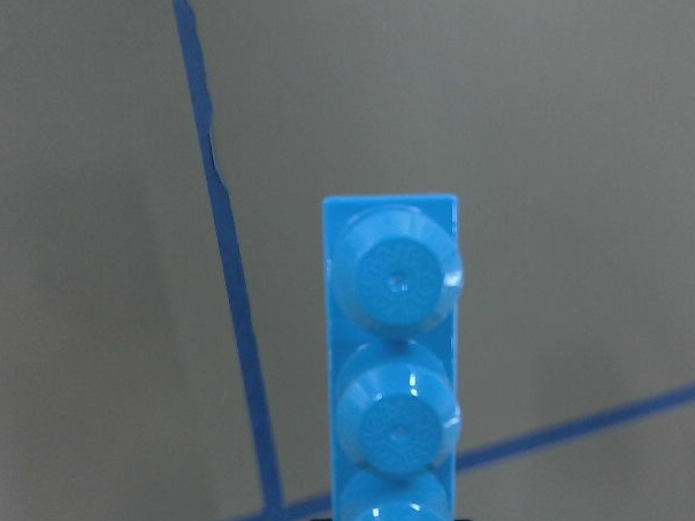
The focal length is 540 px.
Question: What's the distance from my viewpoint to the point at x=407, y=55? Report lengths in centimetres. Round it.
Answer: It's 30 cm away.

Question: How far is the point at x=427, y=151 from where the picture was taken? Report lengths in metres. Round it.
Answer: It's roughly 0.30 m from the lens.

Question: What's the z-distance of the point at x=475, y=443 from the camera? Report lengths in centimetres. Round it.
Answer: Roughly 30 cm.

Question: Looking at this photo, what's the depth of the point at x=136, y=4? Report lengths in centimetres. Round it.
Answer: Depth: 28 cm.

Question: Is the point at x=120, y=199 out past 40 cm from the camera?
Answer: No.

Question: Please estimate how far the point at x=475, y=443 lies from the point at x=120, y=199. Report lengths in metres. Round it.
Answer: I get 0.23 m.

